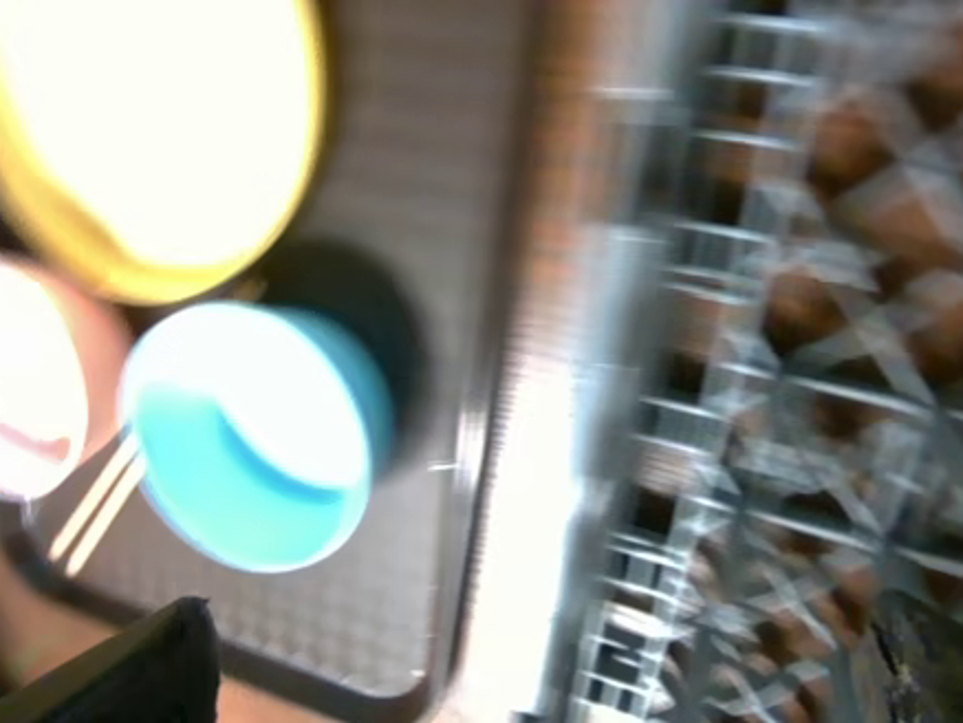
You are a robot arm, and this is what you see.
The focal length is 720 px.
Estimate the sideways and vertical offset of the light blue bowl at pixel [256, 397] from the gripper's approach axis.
13 cm to the left, 8 cm down
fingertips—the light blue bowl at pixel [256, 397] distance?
~29 cm
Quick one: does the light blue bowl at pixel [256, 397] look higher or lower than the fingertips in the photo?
higher
